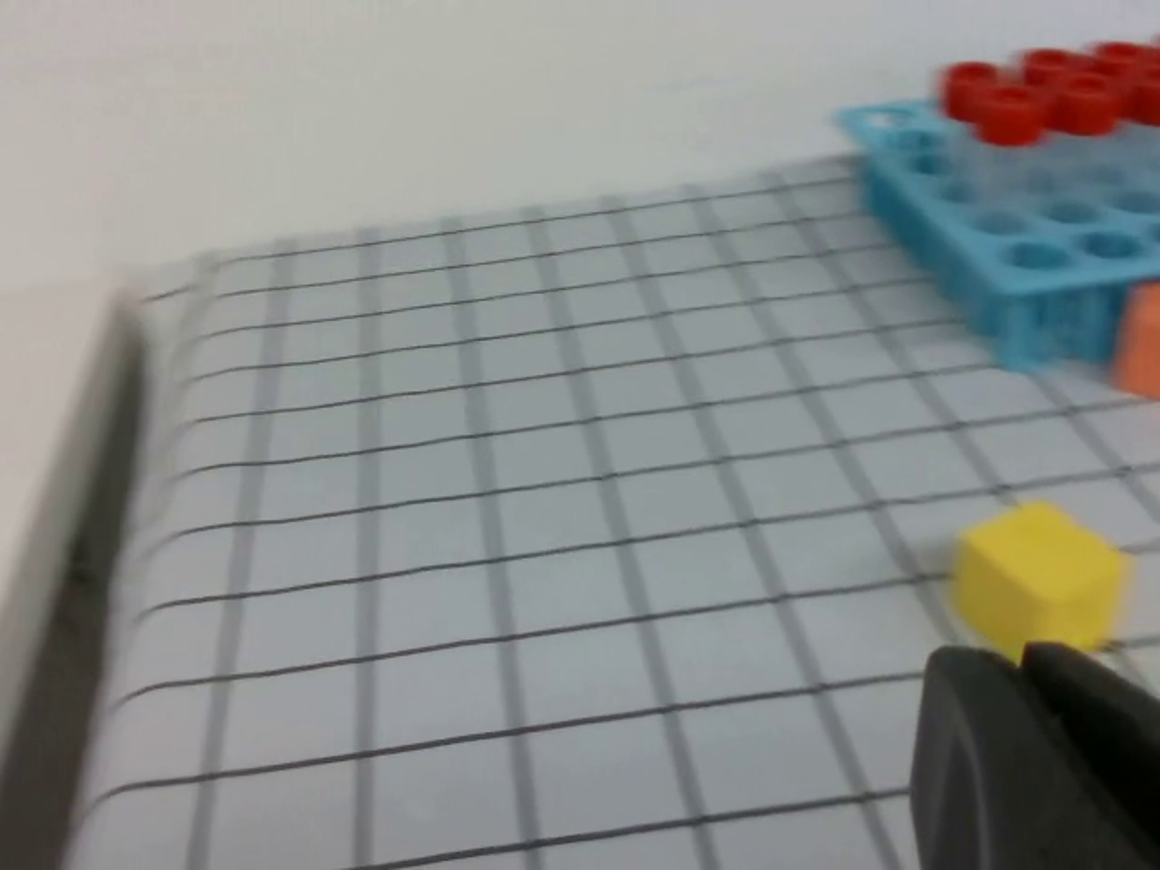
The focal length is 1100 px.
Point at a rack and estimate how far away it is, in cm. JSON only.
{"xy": [1014, 252], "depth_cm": 47.3}
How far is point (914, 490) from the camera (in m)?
0.421
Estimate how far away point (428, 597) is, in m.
0.390
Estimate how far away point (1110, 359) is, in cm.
48.3
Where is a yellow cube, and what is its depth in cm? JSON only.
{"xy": [1037, 575], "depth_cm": 33.2}
